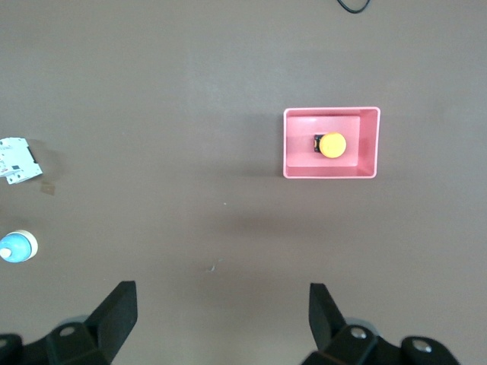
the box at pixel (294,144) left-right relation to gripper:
right
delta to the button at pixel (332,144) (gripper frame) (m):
right by 0.144, then up by 0.085, then forward by 0.289
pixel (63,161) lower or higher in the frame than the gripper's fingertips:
higher
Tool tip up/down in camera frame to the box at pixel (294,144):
up
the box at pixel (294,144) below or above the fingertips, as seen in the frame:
above
